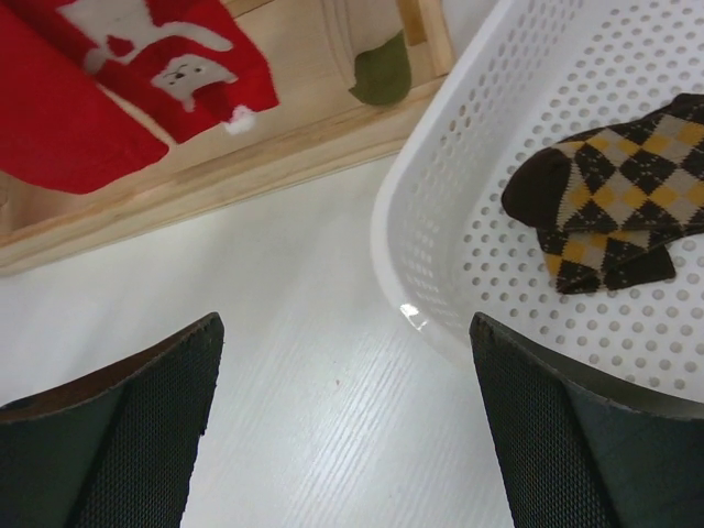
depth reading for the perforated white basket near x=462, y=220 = 31.0 cm
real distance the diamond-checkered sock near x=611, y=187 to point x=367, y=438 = 22.5 cm
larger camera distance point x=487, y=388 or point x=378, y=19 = point x=378, y=19
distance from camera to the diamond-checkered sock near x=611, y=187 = 25.8 cm
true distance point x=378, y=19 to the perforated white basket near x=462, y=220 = 14.4 cm
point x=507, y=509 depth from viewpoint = 25.7 cm
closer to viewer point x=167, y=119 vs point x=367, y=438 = point x=167, y=119
